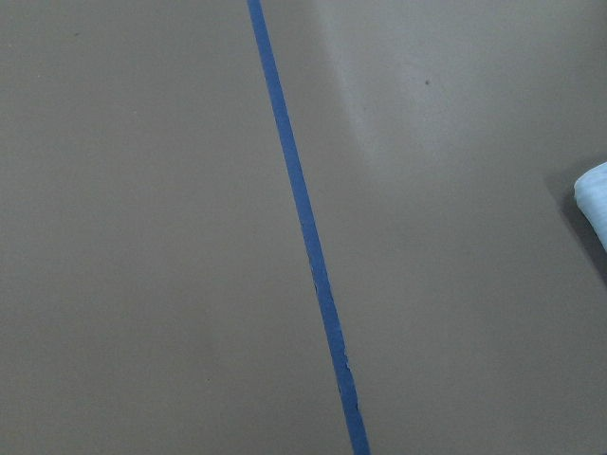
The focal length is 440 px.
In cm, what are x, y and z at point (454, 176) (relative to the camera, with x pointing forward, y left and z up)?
(32.3, -11.0, 3.9)

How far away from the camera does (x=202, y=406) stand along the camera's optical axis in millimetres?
256

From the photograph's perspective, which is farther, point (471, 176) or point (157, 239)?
point (471, 176)

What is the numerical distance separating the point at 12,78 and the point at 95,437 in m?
0.246

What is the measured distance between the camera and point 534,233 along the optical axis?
316 mm

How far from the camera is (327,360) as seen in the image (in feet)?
0.892

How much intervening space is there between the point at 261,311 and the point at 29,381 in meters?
0.137

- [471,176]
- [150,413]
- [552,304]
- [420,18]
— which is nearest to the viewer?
[150,413]

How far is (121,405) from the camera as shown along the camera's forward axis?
25.2 centimetres

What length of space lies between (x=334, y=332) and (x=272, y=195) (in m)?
0.100

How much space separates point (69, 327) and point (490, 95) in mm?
343

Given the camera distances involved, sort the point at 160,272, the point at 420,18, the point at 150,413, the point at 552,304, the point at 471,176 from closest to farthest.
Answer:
the point at 150,413 → the point at 160,272 → the point at 552,304 → the point at 471,176 → the point at 420,18

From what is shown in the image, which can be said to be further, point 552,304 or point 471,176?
point 471,176

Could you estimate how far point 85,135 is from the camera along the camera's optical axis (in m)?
0.300

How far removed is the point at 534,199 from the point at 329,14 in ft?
0.705

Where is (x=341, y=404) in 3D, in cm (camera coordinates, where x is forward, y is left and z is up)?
(26.5, -2.3, -10.5)

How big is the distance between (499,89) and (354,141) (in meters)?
0.132

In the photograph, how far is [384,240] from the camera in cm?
30.1

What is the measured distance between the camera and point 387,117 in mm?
332

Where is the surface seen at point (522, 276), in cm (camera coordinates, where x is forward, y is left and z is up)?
(30.4, -15.1, -3.2)

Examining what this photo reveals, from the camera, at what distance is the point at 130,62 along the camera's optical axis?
321 millimetres

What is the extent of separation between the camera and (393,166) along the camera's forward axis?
319mm

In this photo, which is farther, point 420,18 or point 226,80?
point 420,18
